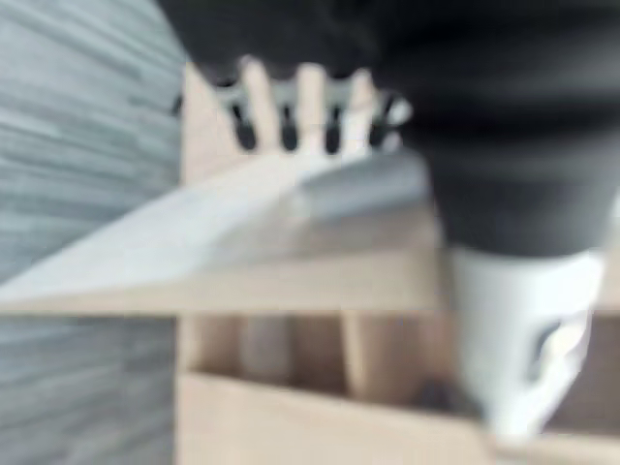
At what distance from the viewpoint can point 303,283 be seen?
0.349ft

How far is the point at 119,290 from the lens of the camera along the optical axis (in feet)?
0.51

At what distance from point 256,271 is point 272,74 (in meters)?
0.07

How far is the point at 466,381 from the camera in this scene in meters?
0.10

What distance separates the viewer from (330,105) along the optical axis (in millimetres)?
134

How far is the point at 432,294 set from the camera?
0.09 m

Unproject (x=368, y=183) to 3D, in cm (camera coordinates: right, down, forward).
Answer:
(2.3, -2.9, 13.4)

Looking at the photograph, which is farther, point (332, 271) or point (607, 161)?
point (332, 271)

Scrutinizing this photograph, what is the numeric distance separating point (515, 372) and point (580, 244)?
0.136 feet

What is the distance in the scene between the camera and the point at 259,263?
114 millimetres

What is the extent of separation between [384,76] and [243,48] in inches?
1.91

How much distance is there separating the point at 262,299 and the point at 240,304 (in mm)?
13

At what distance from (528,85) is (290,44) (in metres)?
0.06

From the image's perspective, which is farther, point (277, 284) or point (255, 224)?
point (255, 224)

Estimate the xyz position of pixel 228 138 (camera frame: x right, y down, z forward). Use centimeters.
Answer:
(-16.0, -20.2, 54.8)

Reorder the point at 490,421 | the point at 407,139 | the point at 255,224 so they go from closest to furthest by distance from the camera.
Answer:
the point at 407,139 < the point at 490,421 < the point at 255,224

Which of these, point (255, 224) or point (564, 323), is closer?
point (564, 323)

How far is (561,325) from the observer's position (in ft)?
0.23

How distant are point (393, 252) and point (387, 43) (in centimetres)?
5.1

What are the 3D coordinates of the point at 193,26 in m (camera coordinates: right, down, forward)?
(-0.034, -0.062, 0.085)

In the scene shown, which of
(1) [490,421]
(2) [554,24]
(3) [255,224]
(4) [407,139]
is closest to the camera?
(2) [554,24]

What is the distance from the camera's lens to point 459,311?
0.262 ft

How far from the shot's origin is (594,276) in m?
0.07
